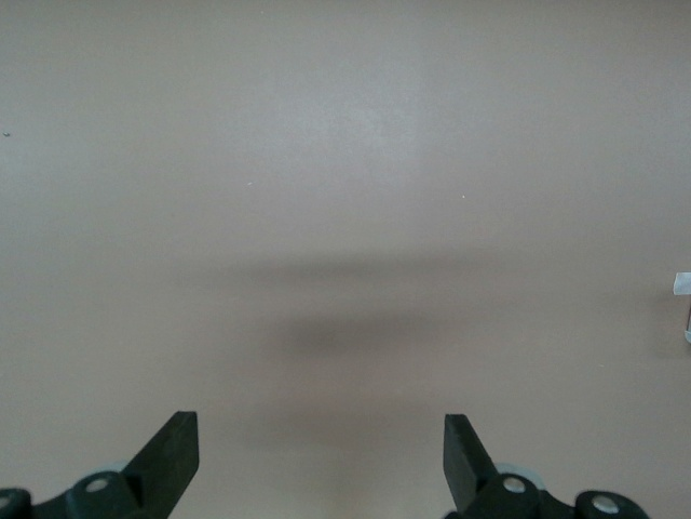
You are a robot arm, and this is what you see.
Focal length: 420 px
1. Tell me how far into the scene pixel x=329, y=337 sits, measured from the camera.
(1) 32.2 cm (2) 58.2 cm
(2) 58.2 cm
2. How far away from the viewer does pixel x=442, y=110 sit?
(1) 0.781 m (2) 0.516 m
(2) 0.516 m
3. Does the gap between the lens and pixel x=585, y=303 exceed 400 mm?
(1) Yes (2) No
(1) Yes
